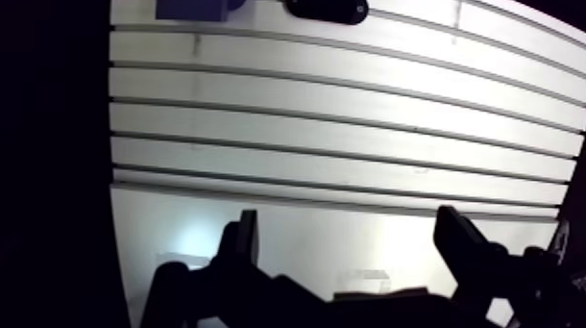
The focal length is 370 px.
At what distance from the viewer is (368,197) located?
1.781 ft

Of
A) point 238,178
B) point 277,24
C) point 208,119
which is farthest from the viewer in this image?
point 238,178

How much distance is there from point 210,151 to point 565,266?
99.98 inches

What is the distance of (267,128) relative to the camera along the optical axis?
495mm

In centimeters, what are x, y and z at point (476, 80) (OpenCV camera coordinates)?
(26.7, -12.3, 48.2)

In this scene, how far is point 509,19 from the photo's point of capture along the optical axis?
44.7cm

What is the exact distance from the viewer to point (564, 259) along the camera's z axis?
1.910 metres

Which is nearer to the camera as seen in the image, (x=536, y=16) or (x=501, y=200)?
(x=536, y=16)

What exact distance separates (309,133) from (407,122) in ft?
0.459

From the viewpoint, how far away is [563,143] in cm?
52.7

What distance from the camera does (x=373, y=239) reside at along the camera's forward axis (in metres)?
0.563

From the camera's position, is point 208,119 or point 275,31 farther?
point 208,119

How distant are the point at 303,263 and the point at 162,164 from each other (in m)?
0.264

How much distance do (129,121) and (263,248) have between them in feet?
0.905

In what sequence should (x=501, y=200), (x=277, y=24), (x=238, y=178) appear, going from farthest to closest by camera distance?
1. (x=501, y=200)
2. (x=238, y=178)
3. (x=277, y=24)

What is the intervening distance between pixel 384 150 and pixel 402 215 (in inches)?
4.35

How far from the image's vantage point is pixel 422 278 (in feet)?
1.971

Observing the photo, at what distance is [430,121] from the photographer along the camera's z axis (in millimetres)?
503

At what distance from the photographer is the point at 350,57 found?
46.5cm

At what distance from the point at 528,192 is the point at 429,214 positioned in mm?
206

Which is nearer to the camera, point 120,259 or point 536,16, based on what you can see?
point 536,16

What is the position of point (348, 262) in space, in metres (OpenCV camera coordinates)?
(0.089, 0.157, 0.576)

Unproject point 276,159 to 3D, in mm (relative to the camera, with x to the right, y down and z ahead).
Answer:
(-23, -7, 512)
